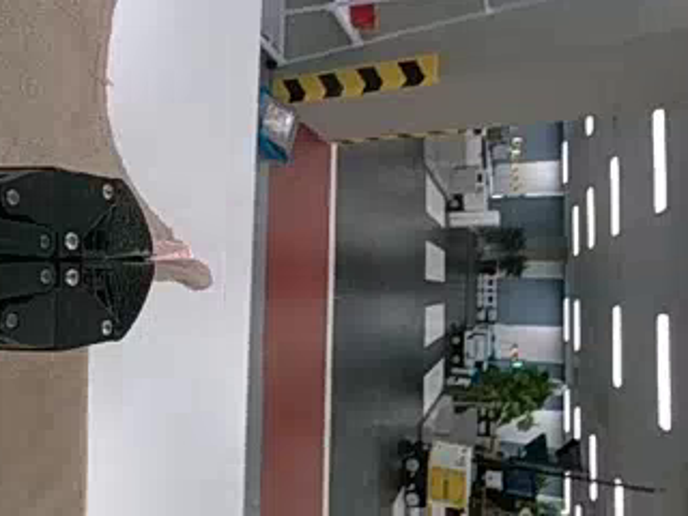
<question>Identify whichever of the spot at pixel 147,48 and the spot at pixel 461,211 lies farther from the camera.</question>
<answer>Of the two, the spot at pixel 147,48 and the spot at pixel 461,211, the farther is the spot at pixel 461,211.</answer>
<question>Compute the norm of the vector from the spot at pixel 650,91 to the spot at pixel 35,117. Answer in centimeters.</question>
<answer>The 3D distance between the spot at pixel 650,91 and the spot at pixel 35,117 comes to 258cm.</answer>
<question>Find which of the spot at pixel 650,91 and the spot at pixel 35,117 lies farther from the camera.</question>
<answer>When the spot at pixel 650,91 and the spot at pixel 35,117 are compared by camera distance, the farther is the spot at pixel 650,91.</answer>
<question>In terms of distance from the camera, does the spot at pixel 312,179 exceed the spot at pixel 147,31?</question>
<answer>Yep</answer>
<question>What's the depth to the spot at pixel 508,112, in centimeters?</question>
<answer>Seen from the camera, the spot at pixel 508,112 lies at a depth of 246cm.</answer>
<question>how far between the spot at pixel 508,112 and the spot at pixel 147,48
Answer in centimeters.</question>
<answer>The spot at pixel 147,48 lies at a distance from the spot at pixel 508,112 of about 238cm.</answer>
